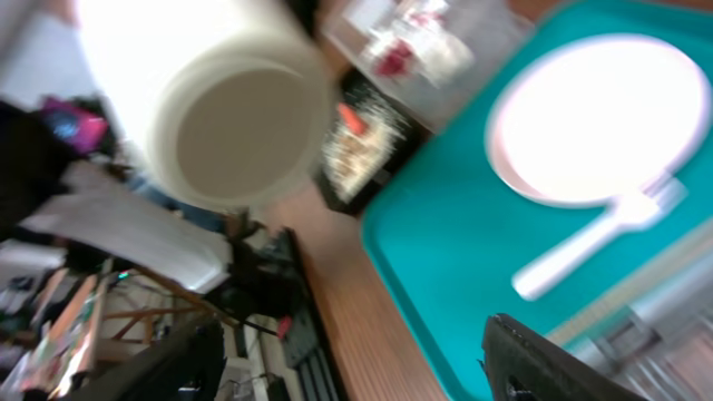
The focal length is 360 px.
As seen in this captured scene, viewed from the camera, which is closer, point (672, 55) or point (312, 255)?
point (672, 55)

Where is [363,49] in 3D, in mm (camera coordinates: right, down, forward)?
(22, -307, 740)

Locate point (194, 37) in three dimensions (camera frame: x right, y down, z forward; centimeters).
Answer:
(-3.7, -3.7, 8.3)

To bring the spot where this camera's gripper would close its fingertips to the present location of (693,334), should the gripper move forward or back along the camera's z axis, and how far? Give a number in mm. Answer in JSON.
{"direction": "forward", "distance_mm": 126}

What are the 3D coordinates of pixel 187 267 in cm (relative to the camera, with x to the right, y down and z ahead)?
(-19.5, 8.1, 42.4)

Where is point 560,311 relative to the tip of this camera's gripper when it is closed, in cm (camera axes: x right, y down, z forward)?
(18.7, 6.6, 22.7)

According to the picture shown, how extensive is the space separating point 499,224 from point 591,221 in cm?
8.8

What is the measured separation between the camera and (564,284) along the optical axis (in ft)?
1.08

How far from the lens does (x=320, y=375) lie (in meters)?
0.47

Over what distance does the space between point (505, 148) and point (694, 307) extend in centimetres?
26.1

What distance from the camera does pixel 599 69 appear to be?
0.38 metres

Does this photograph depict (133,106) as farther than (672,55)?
No

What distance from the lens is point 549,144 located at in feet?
1.28

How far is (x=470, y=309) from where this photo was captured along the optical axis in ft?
1.25

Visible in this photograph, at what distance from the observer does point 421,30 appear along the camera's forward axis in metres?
0.60

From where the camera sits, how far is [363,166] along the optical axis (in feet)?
2.00

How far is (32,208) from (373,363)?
0.38m

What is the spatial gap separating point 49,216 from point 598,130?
523 millimetres

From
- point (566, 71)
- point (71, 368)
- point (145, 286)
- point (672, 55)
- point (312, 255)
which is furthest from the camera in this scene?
point (145, 286)

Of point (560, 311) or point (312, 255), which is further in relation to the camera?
point (312, 255)

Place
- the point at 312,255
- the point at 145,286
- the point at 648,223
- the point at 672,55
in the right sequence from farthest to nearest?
the point at 145,286, the point at 312,255, the point at 672,55, the point at 648,223

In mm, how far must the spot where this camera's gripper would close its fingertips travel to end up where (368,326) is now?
401

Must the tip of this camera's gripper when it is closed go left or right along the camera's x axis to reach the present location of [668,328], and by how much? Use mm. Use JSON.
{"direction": "right", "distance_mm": 177}

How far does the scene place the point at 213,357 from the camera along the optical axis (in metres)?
0.09

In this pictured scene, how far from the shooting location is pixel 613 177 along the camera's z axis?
33.3 cm

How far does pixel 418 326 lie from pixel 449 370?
56 mm

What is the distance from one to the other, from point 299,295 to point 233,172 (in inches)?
19.34
